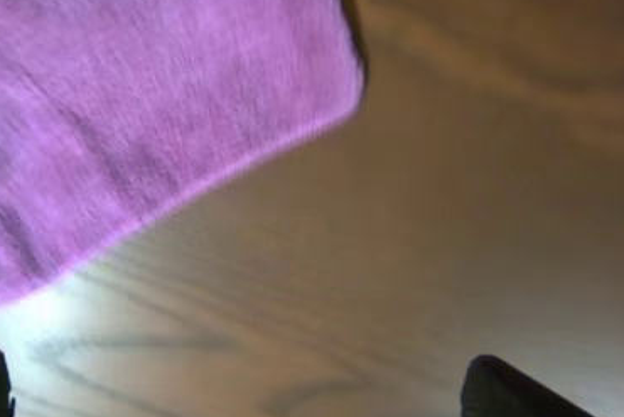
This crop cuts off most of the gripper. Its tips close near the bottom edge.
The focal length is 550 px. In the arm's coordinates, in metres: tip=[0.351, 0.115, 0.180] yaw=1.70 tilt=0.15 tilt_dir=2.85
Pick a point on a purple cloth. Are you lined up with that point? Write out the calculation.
Purple cloth: pixel (9, 64)
Going straight down, the gripper lands at: (210, 158)
Gap right in the picture ≈ -0.094 m
Gap up in the picture ≈ 0.045 m
Picture right, in the arm's axes = (cos(yaw), sin(yaw)) = (cos(1.70), sin(1.70)) = (-0.129, 0.992)
Picture up, in the arm's axes = (-sin(yaw), cos(yaw)) = (-0.992, -0.129)
Move = gap right · picture right + gap up · picture up = -0.094 · (-0.129, 0.992) + 0.045 · (-0.992, -0.129) = (-0.033, -0.099) m
Target = tip + move = (0.351, 0.115) + (-0.033, -0.099) = (0.318, 0.016) m
Distance to move = √((-0.033)² + (-0.099)²) = 0.104 m
Lined up (within 0.02 m)? 0.104 ≥ 0.02, so no
